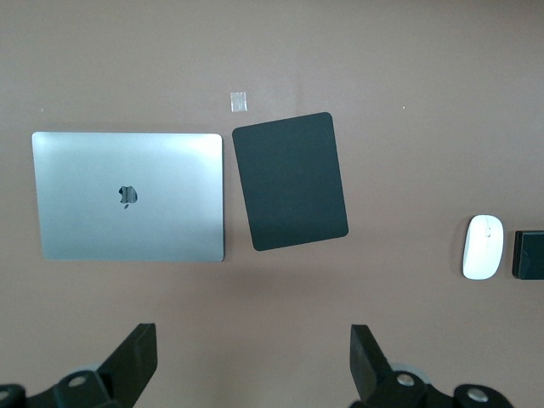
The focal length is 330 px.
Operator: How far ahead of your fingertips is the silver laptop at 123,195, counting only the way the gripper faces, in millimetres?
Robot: 376
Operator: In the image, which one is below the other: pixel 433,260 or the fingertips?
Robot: the fingertips
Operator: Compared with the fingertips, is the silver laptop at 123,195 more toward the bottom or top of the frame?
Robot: top
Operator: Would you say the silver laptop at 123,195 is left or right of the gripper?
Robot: left
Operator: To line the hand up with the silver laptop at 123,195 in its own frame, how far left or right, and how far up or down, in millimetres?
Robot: 236 to the left, then 49 up
